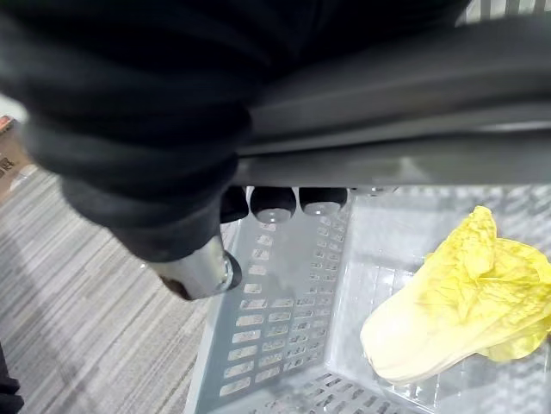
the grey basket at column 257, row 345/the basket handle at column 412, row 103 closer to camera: basket handle
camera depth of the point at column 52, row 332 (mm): 877
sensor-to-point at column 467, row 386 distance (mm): 231
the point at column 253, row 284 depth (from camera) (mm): 213
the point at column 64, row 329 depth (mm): 873
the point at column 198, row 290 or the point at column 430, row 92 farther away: point at column 198, row 290
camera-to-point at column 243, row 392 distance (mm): 218
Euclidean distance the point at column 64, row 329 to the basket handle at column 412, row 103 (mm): 1161
